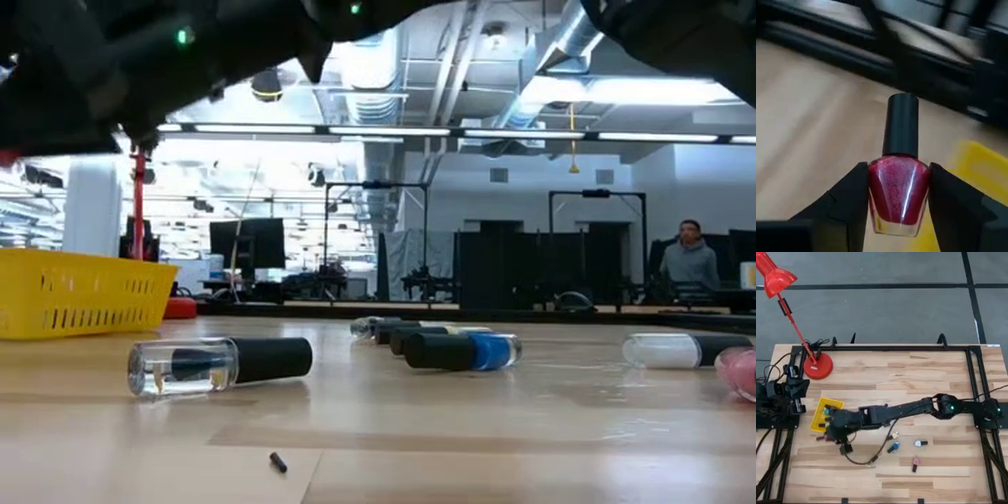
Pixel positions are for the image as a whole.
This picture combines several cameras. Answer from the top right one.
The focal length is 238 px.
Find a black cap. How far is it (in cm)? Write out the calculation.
Pixel: (902, 125)
Opposite edges: (885, 123), (917, 125)
Span in the image = √((917 − 885)² + (125 − 123)²) = 32 px
Real span ≈ 1.5 cm
Distance from the camera = focal length × real span ÷ span in the image = 238 × 1.5 ÷ 32 = 11.2 cm
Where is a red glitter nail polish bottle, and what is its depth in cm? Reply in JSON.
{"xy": [897, 186], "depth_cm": 9.0}
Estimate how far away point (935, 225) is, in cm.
9.0
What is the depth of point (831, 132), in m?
0.25
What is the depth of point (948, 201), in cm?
7.7
